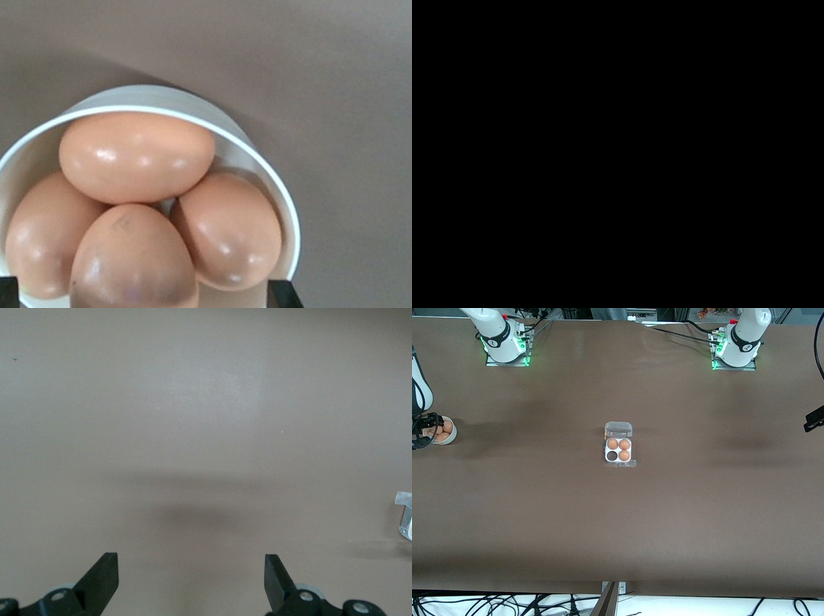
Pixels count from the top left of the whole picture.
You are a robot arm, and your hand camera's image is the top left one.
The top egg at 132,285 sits 15 centimetres from the camera.
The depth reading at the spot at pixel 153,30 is 18 centimetres.
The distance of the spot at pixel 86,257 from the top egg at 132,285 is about 2 centimetres.
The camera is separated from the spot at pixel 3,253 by 18 centimetres.
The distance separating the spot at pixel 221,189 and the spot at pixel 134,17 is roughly 7 centimetres.
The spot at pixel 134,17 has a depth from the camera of 18 centimetres.
